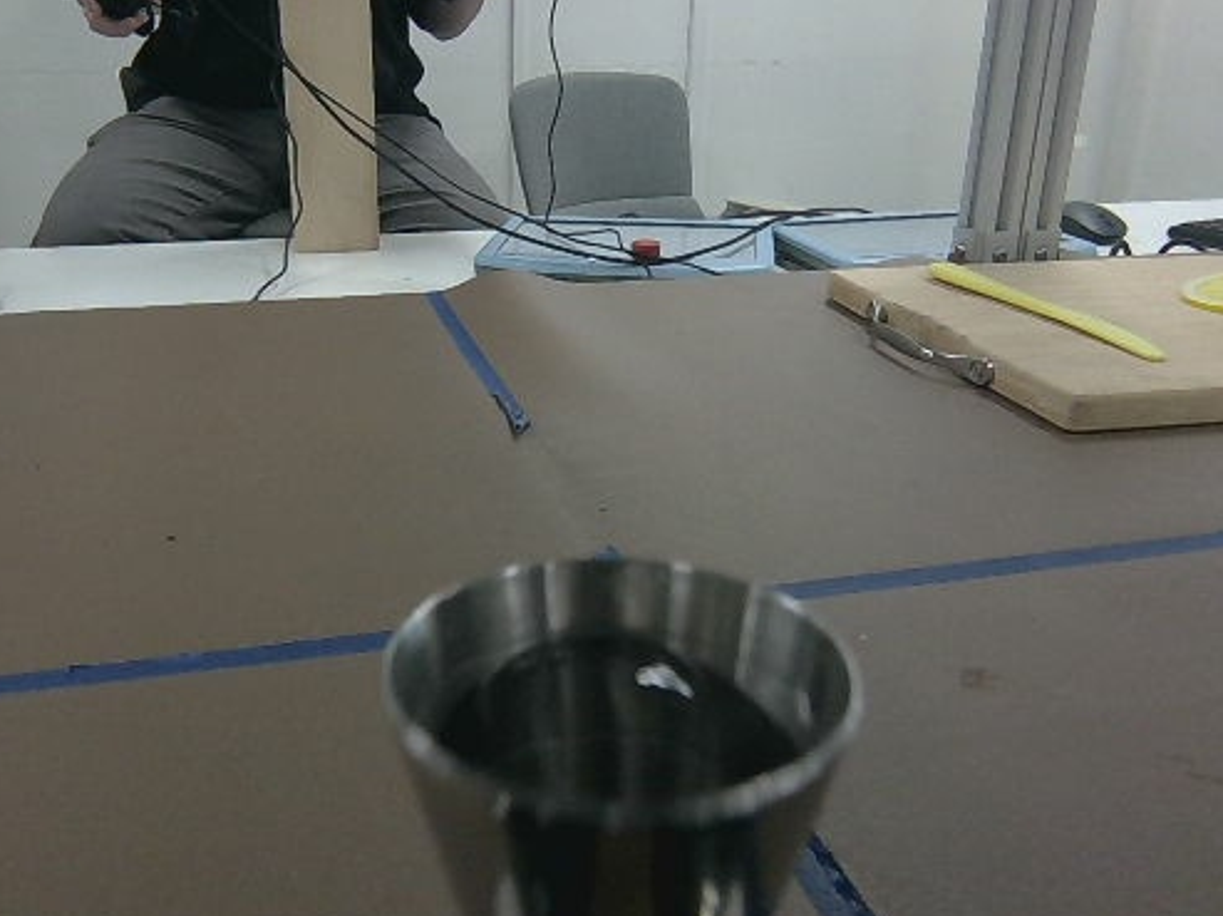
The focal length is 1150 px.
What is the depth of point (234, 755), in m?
0.291
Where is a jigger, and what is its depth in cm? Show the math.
Position in the image: (628, 731)
Edge pixels: (413, 774), (829, 774)
Apparent size = 829 - 413 = 416 px
Actual size: about 5.8 cm
Depth = focal length * actual size / apparent size = 1150 * 5.8 / 416 = 16.0 cm
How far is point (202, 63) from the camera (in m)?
1.577
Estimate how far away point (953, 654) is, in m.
0.337
